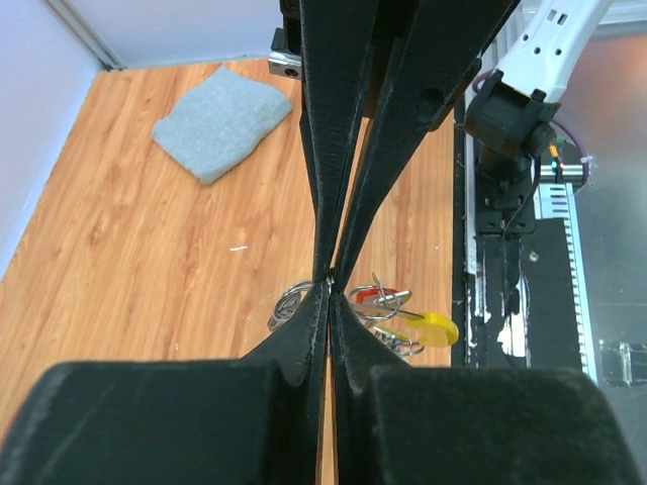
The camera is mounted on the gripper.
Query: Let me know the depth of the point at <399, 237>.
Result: Approximately 521 mm.
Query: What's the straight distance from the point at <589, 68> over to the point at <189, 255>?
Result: Approximately 644 mm.
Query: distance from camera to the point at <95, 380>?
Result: Approximately 33 mm.
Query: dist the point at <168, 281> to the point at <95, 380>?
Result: Approximately 578 mm.
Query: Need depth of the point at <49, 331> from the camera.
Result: Approximately 578 mm.
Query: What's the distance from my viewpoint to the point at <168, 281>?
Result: Approximately 569 mm.
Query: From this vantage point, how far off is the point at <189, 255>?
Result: Approximately 579 mm.
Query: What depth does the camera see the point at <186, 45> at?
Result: Approximately 785 mm.
